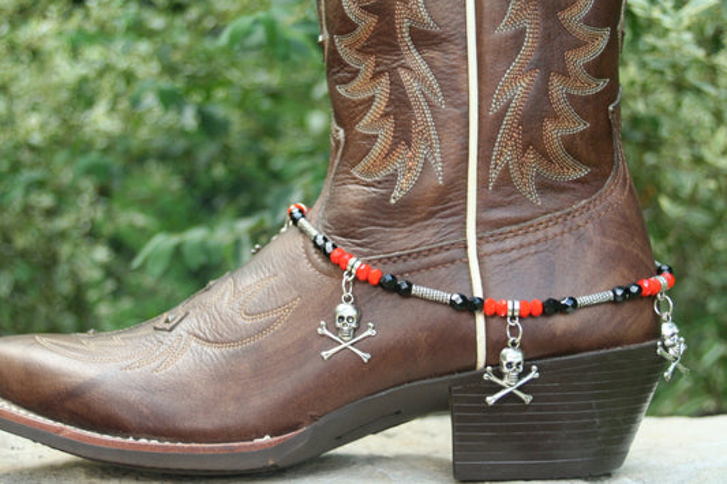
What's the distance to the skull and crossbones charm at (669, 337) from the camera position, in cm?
48.1 centimeters.
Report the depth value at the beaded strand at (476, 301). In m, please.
0.470 meters.
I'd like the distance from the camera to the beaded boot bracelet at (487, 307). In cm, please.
47.2 centimeters.
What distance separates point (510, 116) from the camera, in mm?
482 millimeters.
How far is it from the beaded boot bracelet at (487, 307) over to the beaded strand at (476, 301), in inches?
0.2 inches.
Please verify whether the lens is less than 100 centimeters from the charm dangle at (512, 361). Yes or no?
Yes.
